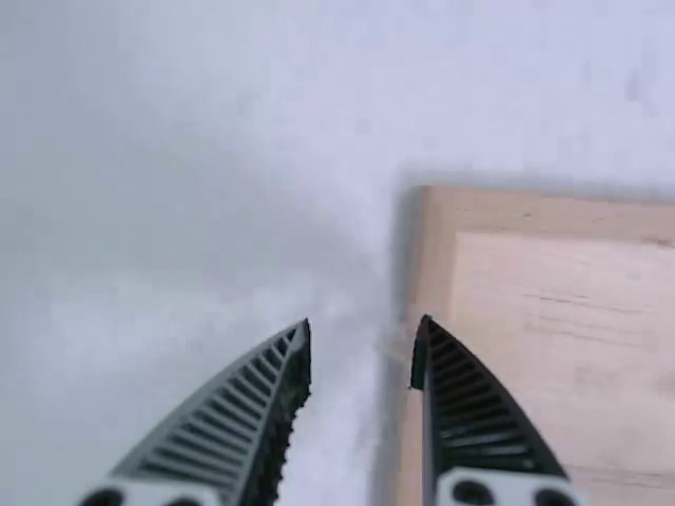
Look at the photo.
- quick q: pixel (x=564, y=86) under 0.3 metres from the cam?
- Yep.
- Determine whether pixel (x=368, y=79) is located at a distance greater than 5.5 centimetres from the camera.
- Yep.
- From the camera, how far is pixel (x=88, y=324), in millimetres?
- Approximately 137 millimetres.
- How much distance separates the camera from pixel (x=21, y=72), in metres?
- Approximately 0.122 metres.
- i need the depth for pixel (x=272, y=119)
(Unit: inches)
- Approximately 5.0 inches.
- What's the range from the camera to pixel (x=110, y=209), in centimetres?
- Approximately 13.0 centimetres.
